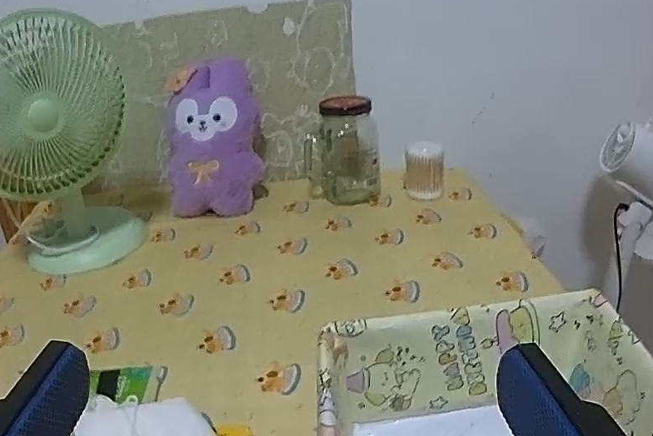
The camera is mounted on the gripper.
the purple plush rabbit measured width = 12.4 centimeters.
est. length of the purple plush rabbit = 22.5 centimeters.
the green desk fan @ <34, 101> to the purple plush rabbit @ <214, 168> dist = 27.7 centimeters.
